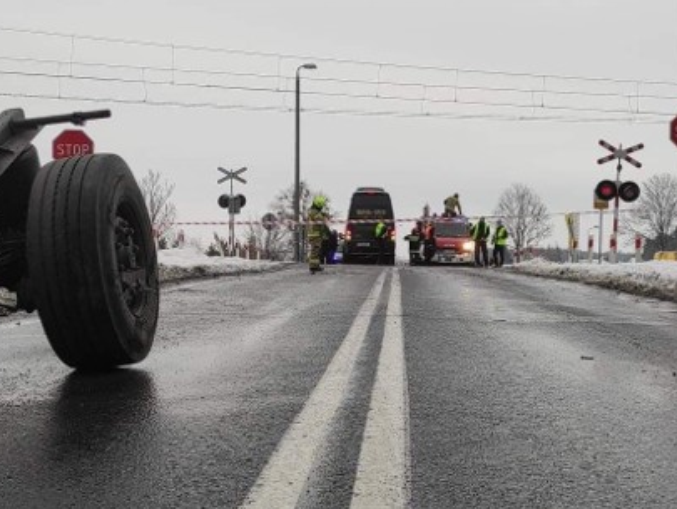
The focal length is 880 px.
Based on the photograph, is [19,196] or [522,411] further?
[19,196]

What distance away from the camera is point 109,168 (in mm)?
4562

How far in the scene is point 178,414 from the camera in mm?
3544

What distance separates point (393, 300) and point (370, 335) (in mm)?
4015

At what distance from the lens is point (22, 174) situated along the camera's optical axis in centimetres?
507

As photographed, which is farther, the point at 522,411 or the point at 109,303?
the point at 109,303

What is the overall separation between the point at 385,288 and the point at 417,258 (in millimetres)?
24924

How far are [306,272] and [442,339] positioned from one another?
15.4 m

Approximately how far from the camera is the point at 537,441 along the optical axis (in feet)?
9.99

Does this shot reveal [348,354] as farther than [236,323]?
No

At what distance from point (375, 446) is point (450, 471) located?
1.20 feet

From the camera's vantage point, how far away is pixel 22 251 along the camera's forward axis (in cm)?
475

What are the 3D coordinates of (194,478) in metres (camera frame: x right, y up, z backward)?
(-0.42, -0.65, -2.60)

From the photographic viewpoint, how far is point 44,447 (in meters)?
3.02

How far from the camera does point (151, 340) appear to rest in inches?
195

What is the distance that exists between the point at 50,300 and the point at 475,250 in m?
30.1

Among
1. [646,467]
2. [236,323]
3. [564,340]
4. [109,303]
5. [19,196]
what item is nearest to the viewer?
[646,467]

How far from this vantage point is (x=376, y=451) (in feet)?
9.38

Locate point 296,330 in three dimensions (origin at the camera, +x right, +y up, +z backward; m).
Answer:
(-0.32, -0.59, -6.83)

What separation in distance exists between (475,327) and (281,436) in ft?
13.9

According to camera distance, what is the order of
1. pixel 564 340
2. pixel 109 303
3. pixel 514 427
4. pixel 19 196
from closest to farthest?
1. pixel 514 427
2. pixel 109 303
3. pixel 19 196
4. pixel 564 340

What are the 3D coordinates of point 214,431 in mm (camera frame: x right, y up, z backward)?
(-443, -637, -3224)

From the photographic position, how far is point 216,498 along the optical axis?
238 centimetres
